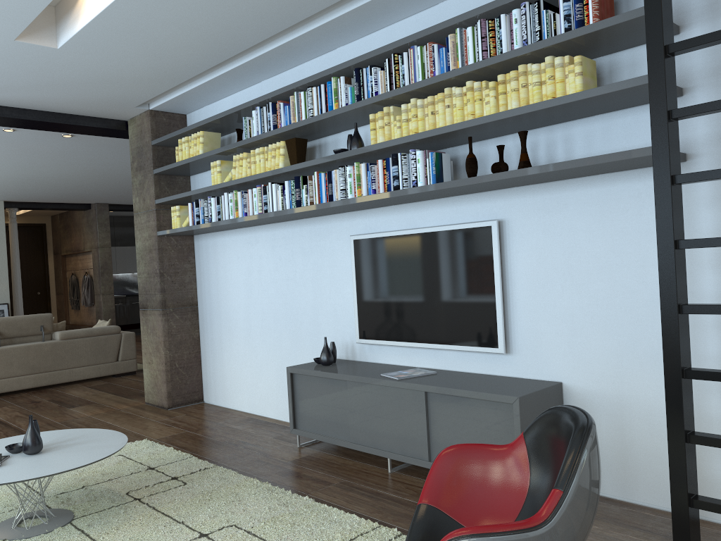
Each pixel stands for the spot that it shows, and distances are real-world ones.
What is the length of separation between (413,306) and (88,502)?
2346 mm

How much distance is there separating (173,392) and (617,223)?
4.65 m

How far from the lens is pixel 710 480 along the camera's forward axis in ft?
9.87

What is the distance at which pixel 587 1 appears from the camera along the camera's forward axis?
299cm

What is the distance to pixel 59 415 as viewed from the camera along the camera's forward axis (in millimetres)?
6286

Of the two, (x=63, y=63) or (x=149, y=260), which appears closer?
(x=63, y=63)

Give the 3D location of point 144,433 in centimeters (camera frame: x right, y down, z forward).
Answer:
(-185, 140, 535)

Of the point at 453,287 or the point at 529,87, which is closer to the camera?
the point at 529,87

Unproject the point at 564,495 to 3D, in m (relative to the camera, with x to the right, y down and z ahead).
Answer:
(0.54, 0.60, 1.67)

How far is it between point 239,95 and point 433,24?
2315 millimetres

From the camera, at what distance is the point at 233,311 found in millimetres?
6009

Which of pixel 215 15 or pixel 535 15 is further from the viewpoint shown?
pixel 215 15

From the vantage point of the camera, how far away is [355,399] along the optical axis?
4.17 meters

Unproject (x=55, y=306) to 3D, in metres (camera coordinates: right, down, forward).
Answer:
(-7.61, 0.89, 15.56)

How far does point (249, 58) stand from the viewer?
4.92 m

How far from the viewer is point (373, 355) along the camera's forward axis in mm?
4647

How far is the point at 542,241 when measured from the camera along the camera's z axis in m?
3.59

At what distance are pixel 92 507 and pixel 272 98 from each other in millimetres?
3062

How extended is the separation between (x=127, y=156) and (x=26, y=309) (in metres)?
8.70

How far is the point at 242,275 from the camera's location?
231 inches

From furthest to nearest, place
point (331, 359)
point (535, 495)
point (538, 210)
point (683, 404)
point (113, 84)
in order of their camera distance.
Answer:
point (113, 84), point (331, 359), point (538, 210), point (683, 404), point (535, 495)

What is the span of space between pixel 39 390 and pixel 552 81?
724cm

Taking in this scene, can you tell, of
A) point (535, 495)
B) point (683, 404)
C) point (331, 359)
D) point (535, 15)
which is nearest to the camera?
point (535, 495)
